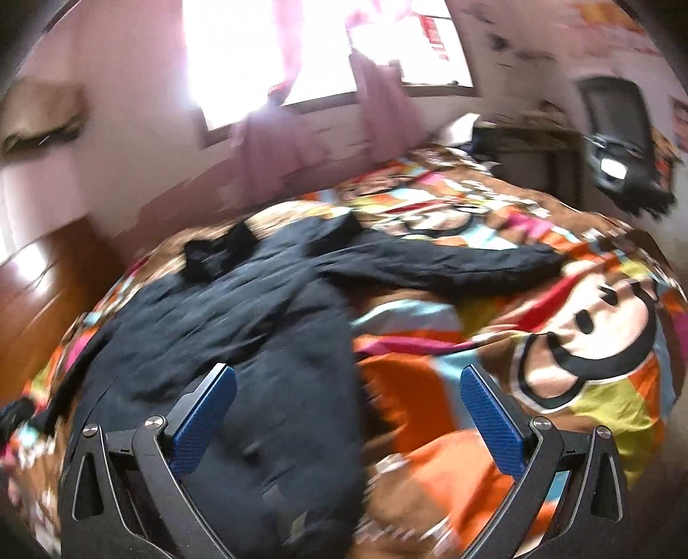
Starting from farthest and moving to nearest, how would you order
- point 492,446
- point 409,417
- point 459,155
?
point 459,155 → point 409,417 → point 492,446

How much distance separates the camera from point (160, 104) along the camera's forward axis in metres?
0.910

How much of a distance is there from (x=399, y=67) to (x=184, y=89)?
1.200 metres

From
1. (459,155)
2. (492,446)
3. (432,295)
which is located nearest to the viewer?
(492,446)

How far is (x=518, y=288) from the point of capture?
38.5cm

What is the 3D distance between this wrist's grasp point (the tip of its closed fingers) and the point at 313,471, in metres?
0.125

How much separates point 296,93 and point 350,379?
4.783 feet

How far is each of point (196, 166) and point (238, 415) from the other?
1406mm

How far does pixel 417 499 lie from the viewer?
0.156 m

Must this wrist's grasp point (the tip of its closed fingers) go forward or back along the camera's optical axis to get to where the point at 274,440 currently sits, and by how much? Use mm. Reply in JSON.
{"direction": "forward", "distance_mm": 75}

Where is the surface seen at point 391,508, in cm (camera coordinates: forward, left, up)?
(15.3, -3.5, -16.8)

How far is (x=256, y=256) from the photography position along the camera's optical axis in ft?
1.724

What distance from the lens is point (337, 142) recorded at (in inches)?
49.08

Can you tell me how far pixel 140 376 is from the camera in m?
0.323

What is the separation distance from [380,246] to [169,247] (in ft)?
3.239

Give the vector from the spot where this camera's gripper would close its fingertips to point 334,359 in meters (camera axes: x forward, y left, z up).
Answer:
(0.153, 0.013, -0.037)

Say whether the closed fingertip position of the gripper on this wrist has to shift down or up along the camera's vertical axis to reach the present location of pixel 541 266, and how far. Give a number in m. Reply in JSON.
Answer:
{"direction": "up", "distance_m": 0.081}

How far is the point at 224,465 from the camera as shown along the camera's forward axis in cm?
18.1

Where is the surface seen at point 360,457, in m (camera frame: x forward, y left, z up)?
(0.193, -0.012, -0.140)

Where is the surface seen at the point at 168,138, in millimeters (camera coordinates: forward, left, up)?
(1027, 966, 833)

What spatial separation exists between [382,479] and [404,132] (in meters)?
1.466

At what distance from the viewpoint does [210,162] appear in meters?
1.161

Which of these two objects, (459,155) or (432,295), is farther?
(459,155)

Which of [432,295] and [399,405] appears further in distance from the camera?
[432,295]

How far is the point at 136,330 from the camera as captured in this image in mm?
422

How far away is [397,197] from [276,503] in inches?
39.38

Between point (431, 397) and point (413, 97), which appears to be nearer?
point (431, 397)
